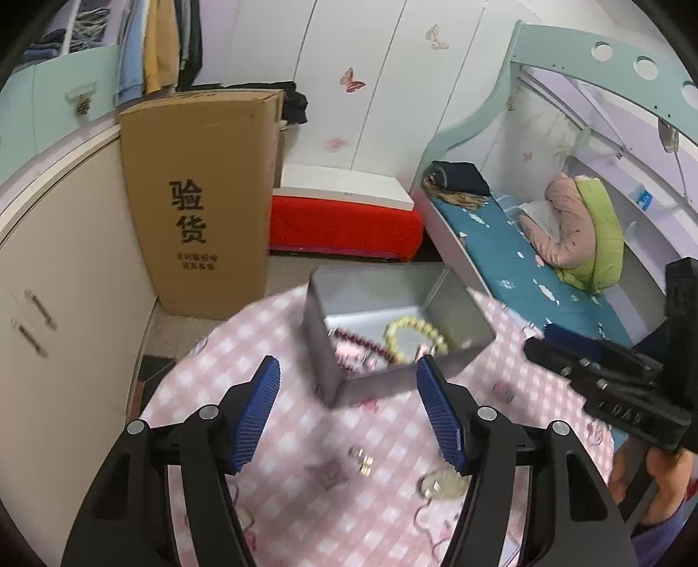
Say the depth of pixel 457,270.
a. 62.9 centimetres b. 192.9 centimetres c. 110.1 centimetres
c.
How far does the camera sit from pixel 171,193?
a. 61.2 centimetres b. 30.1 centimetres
a.
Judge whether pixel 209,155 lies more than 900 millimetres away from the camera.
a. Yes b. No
b.
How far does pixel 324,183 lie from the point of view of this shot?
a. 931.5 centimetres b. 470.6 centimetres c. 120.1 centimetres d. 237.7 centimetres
c.
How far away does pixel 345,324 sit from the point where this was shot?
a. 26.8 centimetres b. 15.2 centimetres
a.
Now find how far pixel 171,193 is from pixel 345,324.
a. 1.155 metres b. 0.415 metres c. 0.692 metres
c.
